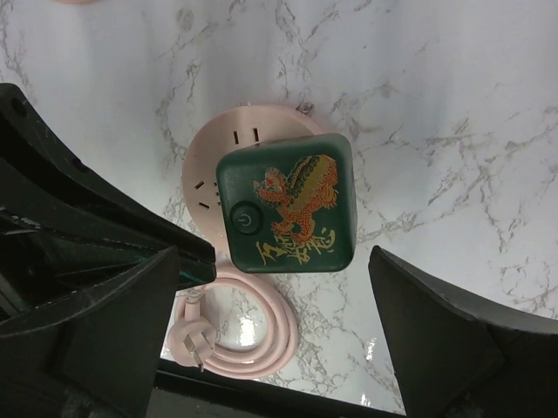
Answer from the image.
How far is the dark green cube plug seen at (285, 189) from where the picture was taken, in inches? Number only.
5.5
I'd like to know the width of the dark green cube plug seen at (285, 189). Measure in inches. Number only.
2.3
